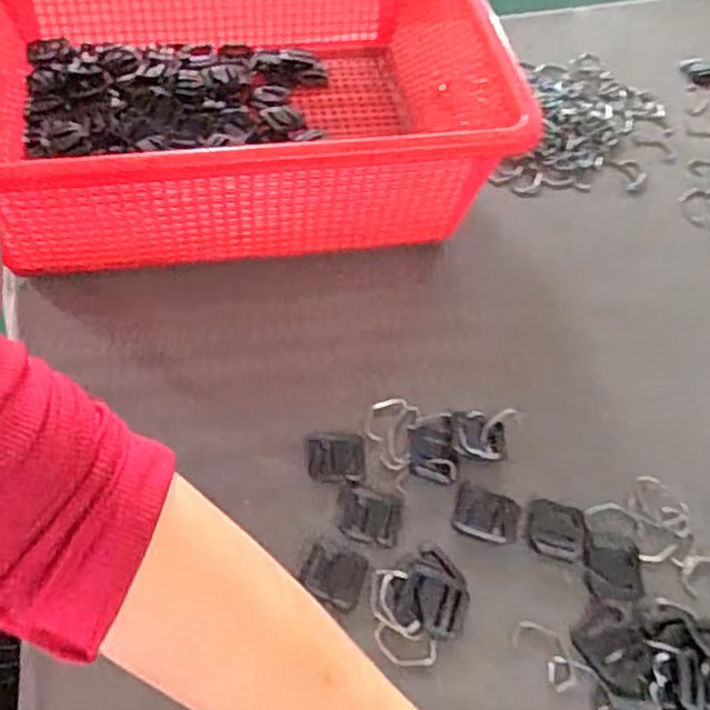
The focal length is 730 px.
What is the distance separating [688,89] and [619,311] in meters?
0.300

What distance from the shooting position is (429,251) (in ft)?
1.750

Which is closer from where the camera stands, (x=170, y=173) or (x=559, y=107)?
(x=170, y=173)

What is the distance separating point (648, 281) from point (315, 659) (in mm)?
384

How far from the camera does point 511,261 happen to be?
53.9 centimetres

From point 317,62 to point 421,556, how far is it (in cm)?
43.5

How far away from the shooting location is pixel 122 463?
274mm

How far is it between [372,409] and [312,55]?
357mm

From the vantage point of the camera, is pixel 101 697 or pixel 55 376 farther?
pixel 101 697

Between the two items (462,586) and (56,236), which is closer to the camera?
(462,586)

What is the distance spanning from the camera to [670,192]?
605mm

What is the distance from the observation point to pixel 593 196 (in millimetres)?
592

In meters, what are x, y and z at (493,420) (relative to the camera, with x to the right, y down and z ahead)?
(0.087, 0.040, 0.465)

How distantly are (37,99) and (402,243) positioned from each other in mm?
316

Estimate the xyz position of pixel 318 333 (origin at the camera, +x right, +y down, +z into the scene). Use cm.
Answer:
(-2.5, -1.5, 49.8)

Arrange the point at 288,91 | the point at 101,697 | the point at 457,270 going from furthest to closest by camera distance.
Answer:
the point at 288,91
the point at 457,270
the point at 101,697

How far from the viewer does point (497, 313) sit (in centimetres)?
51.5

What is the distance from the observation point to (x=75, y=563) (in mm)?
265

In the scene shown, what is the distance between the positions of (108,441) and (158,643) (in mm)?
81

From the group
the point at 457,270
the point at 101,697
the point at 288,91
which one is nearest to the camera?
the point at 101,697

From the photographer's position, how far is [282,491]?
0.432 metres

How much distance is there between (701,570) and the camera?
43.3cm

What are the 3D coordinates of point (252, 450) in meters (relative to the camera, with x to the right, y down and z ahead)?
(-0.062, 0.057, 0.444)
